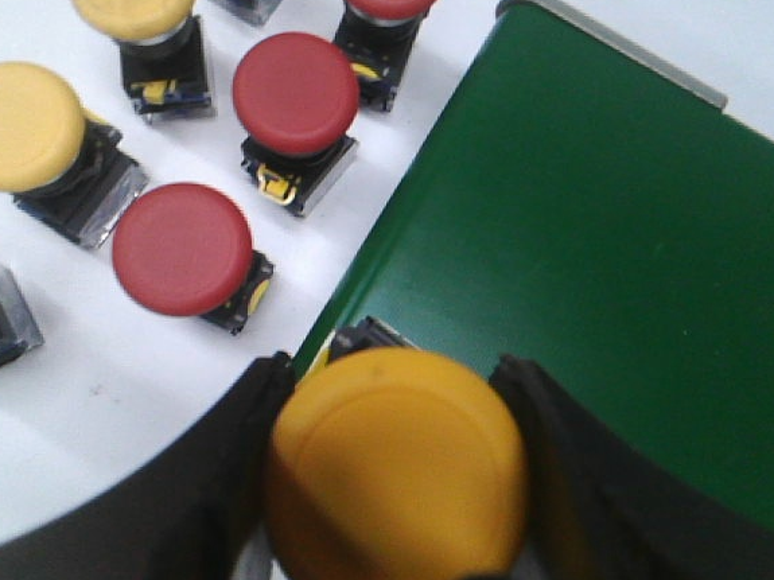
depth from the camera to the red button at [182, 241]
The red button at [182, 241] sits about 18.4 cm away.
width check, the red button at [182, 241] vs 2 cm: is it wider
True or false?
true
